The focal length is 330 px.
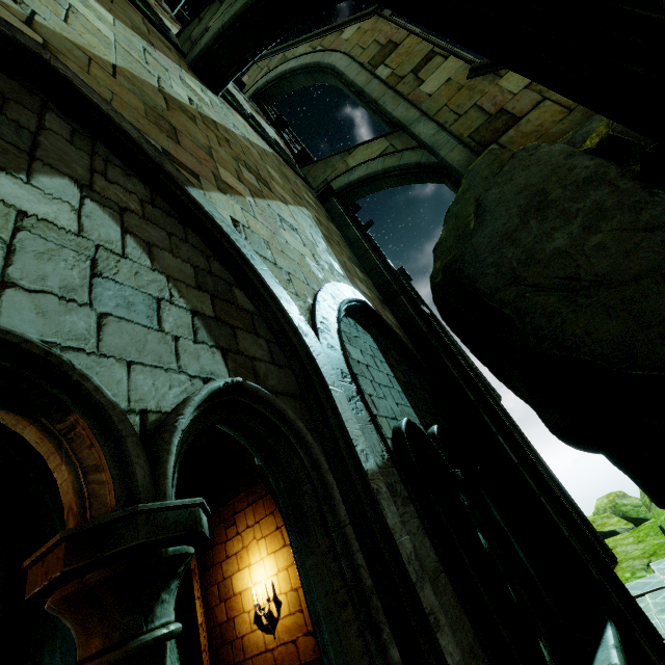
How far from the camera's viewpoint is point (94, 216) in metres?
1.73

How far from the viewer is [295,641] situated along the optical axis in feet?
21.1

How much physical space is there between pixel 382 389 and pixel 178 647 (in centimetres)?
917

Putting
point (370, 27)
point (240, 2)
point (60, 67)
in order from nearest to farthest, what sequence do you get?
point (60, 67) → point (240, 2) → point (370, 27)

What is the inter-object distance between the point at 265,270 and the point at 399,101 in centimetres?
879

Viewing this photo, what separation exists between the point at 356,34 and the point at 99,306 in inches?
555

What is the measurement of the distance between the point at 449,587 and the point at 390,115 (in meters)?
10.4

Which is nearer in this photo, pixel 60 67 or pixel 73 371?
pixel 73 371

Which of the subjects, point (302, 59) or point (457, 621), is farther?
point (302, 59)

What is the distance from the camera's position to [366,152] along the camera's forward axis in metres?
9.34

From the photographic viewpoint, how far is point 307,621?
6.41 meters

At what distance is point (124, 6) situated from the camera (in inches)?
205

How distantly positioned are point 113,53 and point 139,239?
300cm

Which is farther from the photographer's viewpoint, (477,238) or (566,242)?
(477,238)

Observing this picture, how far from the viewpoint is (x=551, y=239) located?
4.14 meters

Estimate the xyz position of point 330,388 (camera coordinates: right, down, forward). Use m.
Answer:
(-0.01, 0.40, 2.38)

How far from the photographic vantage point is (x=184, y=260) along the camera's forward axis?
2.15m

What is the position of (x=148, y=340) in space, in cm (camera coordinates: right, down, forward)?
(-84, 4, 151)

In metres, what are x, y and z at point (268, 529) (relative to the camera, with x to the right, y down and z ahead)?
(-1.45, 4.45, 7.52)

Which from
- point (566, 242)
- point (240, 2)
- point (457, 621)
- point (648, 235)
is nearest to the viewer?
point (457, 621)

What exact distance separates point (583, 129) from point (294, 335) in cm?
649

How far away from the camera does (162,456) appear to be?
1086mm

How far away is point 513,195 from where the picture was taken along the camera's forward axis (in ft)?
15.8
